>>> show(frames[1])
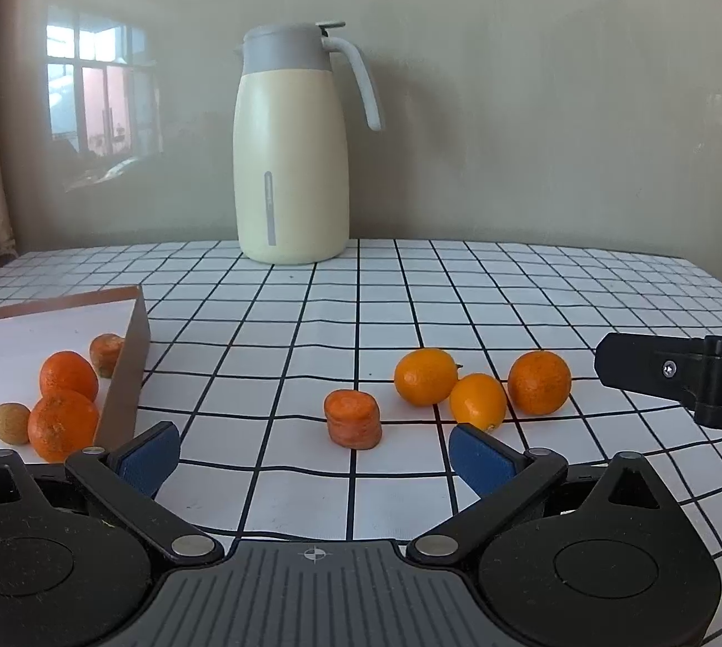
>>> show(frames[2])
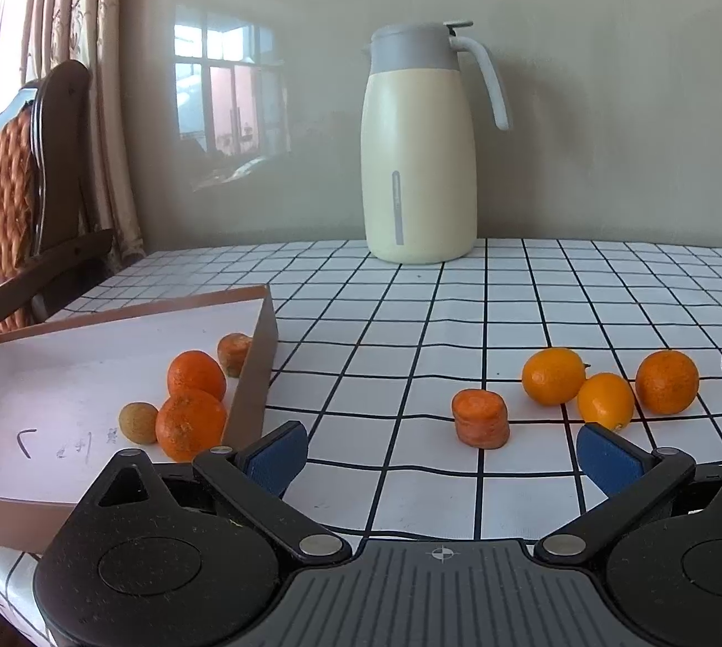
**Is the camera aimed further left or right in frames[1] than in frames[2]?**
right

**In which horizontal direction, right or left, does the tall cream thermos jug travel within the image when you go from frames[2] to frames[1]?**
left

